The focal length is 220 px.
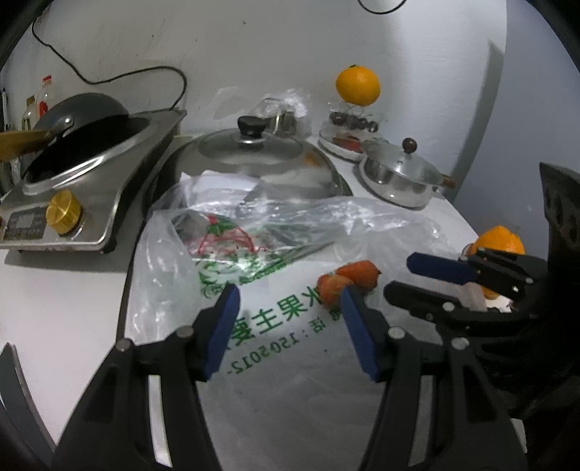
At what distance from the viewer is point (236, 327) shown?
17.4 cm

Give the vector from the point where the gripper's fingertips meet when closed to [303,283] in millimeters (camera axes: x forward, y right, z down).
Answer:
(87, 15, 14)

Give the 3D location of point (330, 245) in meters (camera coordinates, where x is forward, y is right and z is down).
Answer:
(0.257, 0.049, 0.013)

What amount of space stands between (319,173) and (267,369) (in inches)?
9.93

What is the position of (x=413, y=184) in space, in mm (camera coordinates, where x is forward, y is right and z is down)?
(308, 197, -78)

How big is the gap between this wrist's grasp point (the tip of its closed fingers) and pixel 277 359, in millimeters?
71

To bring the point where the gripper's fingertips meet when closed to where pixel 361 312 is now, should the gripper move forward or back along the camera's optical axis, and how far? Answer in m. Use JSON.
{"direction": "back", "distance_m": 0.040}

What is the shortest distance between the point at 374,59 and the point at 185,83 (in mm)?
491

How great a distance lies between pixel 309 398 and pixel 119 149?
34.2 centimetres

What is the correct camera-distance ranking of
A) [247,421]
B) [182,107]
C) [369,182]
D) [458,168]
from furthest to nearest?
[458,168]
[182,107]
[369,182]
[247,421]

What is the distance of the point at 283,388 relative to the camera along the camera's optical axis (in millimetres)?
140

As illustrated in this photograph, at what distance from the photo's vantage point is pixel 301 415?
0.124 m

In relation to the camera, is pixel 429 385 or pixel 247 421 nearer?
pixel 247 421

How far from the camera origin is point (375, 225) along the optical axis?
7.57 inches

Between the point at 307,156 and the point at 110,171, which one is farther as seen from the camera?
the point at 307,156

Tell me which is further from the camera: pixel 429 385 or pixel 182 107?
pixel 182 107

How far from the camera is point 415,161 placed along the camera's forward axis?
34.1 cm

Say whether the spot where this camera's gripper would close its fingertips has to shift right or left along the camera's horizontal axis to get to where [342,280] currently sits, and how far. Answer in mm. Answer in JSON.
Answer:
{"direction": "right", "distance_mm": 47}

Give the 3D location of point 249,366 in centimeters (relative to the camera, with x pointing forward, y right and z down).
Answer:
(15.0, -3.1, 10.4)

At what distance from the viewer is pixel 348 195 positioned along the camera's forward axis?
0.347 m

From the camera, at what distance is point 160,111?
1.381 feet

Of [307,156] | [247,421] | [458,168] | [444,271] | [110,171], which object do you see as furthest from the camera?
[458,168]

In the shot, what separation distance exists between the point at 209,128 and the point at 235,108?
8.4cm

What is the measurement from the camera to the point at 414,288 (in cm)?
12.2

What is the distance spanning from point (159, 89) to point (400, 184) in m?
0.580

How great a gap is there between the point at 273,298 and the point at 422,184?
0.287 m

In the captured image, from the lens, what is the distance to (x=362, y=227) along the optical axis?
0.632 ft
